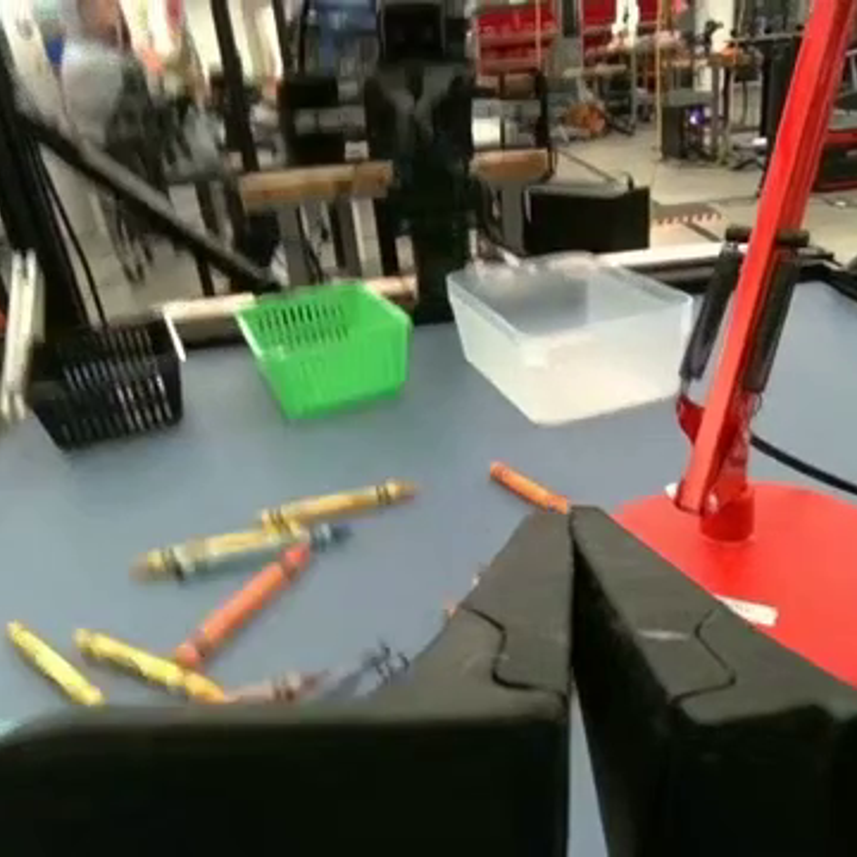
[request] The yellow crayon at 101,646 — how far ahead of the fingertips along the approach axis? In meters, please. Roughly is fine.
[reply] 0.18
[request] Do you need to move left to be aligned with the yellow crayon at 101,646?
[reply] yes
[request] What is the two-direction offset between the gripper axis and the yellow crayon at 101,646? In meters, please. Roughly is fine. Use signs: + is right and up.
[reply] [-0.18, -0.14]
